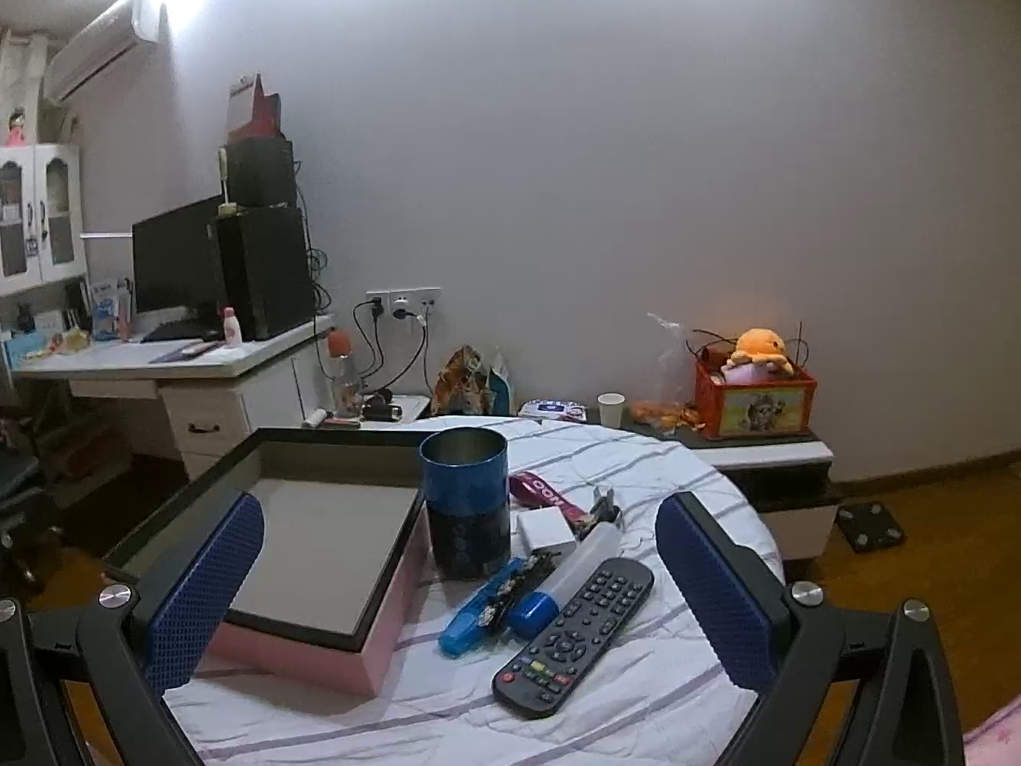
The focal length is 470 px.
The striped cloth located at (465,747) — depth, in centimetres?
Approx. 19.3 centimetres.

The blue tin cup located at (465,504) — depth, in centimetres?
Approx. 32.5 centimetres.

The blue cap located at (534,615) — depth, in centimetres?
Approx. 27.6 centimetres.

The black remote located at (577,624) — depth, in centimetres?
Approx. 26.8 centimetres.

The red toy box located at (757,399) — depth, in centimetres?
Approx. 104.0 centimetres.

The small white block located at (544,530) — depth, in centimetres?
Approx. 36.8 centimetres.

